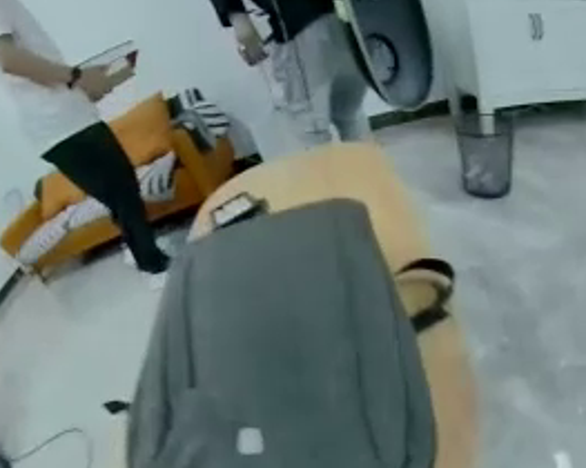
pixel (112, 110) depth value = 2.05 m
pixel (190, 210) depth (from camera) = 2.04 m
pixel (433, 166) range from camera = 1.61 m
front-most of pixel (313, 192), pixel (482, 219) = Pixel (313, 192)
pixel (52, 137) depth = 1.03 m
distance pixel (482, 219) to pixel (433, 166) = 0.46 m
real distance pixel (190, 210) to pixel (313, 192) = 1.46 m
